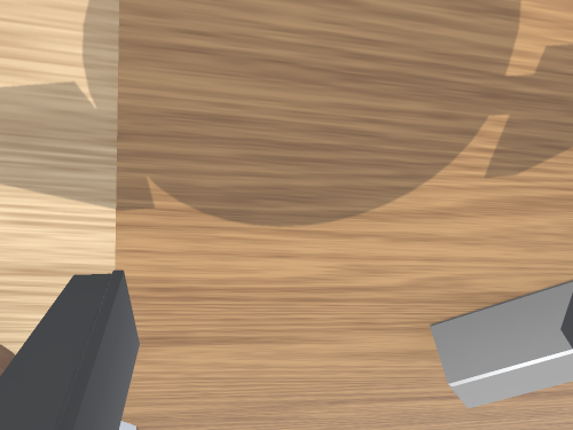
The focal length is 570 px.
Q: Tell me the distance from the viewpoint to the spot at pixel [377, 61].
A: 4.3 inches
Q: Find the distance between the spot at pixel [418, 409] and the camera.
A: 11.3 inches
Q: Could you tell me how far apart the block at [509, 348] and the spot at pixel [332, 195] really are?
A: 3.7 inches
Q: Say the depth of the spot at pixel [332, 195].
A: 5.6 inches
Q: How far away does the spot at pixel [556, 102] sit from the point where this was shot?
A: 5.0 inches
